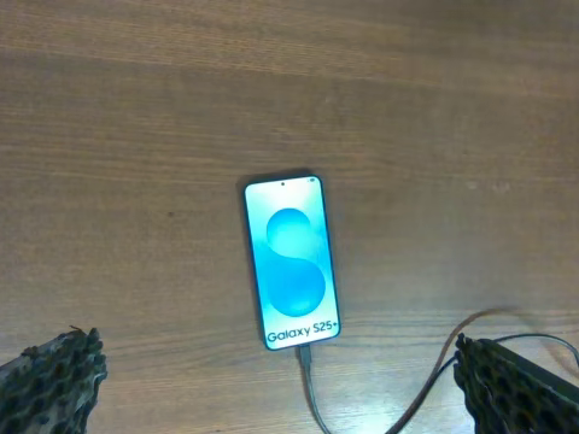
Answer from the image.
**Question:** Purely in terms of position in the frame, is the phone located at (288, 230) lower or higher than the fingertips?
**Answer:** higher

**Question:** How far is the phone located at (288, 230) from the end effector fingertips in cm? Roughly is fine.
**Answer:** 27

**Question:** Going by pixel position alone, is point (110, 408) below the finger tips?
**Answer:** yes

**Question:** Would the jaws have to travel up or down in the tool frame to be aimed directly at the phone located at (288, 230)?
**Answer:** down

